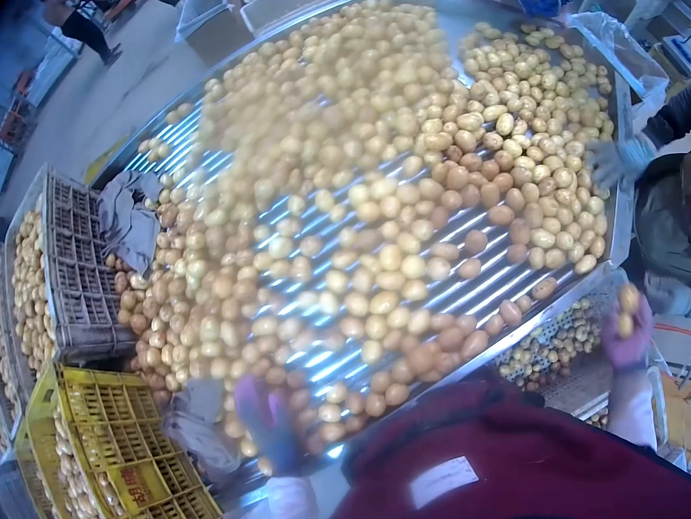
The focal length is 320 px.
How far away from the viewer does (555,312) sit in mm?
460

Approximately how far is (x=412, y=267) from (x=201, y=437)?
1.715 ft

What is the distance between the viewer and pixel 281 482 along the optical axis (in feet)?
1.300

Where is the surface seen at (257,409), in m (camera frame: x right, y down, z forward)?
(-0.152, 0.238, 0.464)

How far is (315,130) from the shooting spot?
0.582 m

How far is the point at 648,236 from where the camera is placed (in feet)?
1.462

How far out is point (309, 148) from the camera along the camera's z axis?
586mm

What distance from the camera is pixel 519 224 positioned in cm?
51.7

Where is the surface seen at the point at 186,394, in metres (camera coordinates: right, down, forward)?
(-0.348, 0.271, 0.566)

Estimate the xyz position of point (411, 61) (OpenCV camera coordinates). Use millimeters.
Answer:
(127, -447, 598)

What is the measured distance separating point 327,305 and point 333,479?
1.042ft

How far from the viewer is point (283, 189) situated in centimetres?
60.7

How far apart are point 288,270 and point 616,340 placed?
594mm

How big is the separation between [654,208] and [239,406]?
945 millimetres

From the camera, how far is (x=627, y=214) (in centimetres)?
45.6

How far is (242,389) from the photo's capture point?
0.483 metres

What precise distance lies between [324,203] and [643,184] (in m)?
0.702

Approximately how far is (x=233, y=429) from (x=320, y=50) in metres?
0.856
